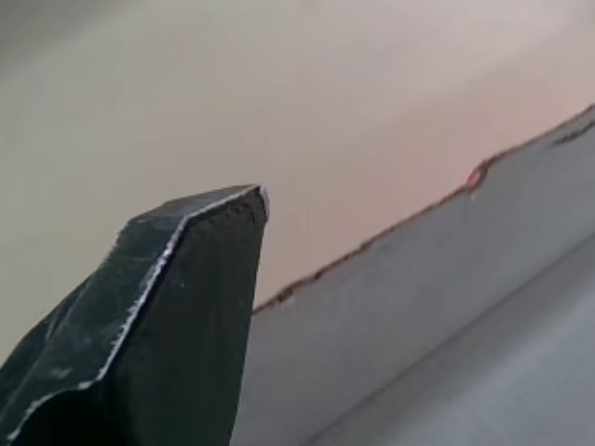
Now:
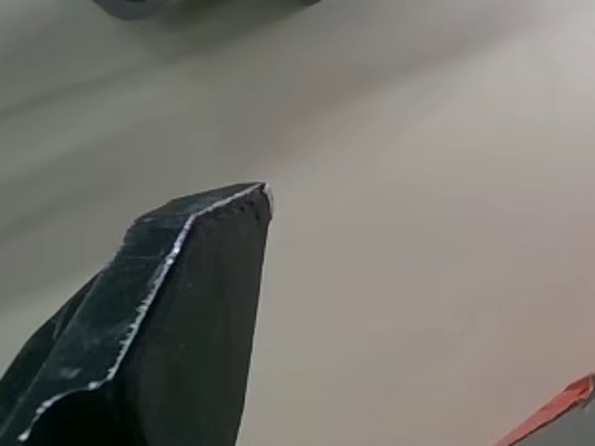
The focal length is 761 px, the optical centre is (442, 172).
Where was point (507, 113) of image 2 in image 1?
[268, 55]
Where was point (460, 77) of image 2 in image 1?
[209, 23]
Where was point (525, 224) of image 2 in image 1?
[299, 174]
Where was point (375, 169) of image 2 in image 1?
[123, 143]
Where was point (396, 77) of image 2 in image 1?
[136, 34]
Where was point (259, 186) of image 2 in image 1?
on the gripper
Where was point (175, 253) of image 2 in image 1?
on the gripper
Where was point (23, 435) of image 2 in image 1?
on the gripper
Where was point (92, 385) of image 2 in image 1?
on the gripper
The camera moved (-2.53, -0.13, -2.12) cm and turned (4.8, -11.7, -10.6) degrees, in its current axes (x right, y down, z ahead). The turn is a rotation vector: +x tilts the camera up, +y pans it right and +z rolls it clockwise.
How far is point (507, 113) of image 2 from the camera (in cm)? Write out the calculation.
Match in image 1: (268, 55)
Lens distortion: small
Without the rotation = (268, 55) rotated by (-4.8, 11.7, 10.6) degrees = (444, 106)
Disparity in x = 444 − 507 = -63 px
Pixels from centre = 444 − 442 = 2 px
Depth = (focal length × move right − pixels from centre × move ahead) / disparity = (761 × (-2.53) − 2 × (-2.12)) / (-63) = (-1925.33 − (-4.24)) / (-63) = -1921.09 / (-63) = 30.5 cm
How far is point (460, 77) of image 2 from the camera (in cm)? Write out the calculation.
Match in image 1: (209, 23)
Lens distortion: small
Without the rotation = (209, 23) rotated by (-4.8, 11.7, 10.6) degrees = (396, 68)
Disparity in x = 396 − 460 = -64 px
Pixels from centre = 396 − 442 = -46 px
Depth = (focal length × move right − pixels from centre × move ahead) / disparity = (761 × (-2.53) − (-46) × (-2.12)) / (-64) = (-1925.33 − 97.52) / (-64) = -2022.85 / (-64) = 31.6 cm
